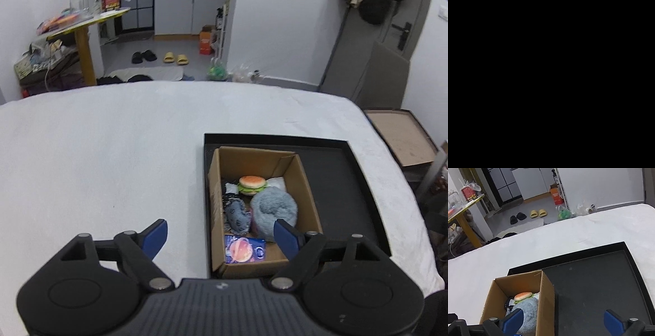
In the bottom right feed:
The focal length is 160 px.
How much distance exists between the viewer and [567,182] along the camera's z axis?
1.449 meters

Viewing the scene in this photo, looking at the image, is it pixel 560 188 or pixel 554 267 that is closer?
pixel 554 267

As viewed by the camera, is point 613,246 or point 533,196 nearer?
point 613,246

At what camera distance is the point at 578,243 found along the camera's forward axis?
1.882 ft

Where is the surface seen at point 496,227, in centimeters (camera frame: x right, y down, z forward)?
(-86.7, -40.5, 234.2)

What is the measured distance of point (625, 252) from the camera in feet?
1.441

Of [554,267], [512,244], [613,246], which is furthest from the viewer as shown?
[512,244]

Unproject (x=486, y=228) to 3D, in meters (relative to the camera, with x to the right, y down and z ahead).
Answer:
(-0.856, -0.324, 1.922)

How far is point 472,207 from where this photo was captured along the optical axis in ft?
5.511

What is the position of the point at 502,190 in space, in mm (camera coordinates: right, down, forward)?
(-1073, -1364, 3083)

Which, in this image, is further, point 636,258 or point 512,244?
point 512,244

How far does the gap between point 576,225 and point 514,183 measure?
9.157ft

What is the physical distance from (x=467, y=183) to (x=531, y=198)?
176.7 cm

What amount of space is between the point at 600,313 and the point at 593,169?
1.443m

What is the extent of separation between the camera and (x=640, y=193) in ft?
4.739

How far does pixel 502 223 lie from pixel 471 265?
5.838 feet

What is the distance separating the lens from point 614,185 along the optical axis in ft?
4.702

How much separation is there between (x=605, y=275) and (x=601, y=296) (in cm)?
6.9

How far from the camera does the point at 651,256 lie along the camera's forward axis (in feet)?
1.317

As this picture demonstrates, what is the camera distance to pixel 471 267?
0.728 m

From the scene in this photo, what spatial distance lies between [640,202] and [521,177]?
6.336 ft

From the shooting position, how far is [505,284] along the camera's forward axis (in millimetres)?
401

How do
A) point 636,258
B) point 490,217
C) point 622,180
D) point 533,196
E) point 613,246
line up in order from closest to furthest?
point 636,258
point 613,246
point 622,180
point 533,196
point 490,217
